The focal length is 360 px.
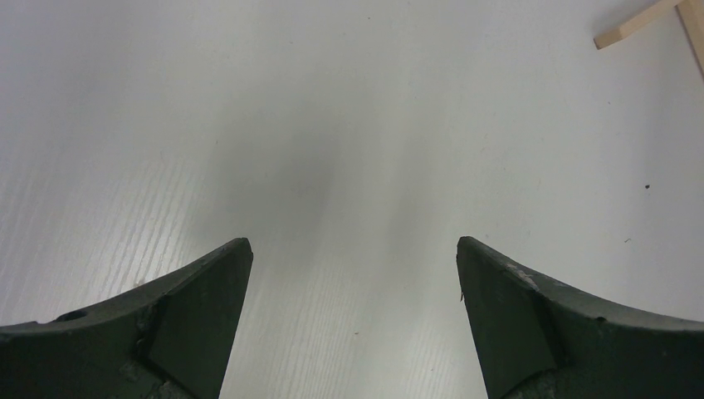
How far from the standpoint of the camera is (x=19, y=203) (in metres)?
0.189

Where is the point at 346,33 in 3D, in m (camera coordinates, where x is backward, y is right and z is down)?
(-0.256, -0.008, -0.119)

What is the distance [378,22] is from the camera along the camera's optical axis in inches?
10.41

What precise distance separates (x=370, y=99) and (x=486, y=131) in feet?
0.337

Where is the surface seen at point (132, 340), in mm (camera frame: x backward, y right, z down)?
(-69, -44, 27)

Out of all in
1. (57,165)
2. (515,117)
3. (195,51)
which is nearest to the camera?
(57,165)

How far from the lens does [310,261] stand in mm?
240

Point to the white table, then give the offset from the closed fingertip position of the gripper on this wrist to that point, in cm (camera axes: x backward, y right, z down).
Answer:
(349, 150), offset (-10.3, -0.4, -5.4)

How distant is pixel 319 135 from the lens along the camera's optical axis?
0.806 feet

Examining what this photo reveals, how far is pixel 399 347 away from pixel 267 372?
93mm

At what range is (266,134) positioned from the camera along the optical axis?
234 mm

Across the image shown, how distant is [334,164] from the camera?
248 mm

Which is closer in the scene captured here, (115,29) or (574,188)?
(115,29)

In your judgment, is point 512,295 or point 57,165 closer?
point 512,295

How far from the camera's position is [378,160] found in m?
0.259

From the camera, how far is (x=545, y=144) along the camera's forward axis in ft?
1.031

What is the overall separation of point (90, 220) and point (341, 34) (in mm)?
197

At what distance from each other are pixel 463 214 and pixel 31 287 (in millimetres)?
275
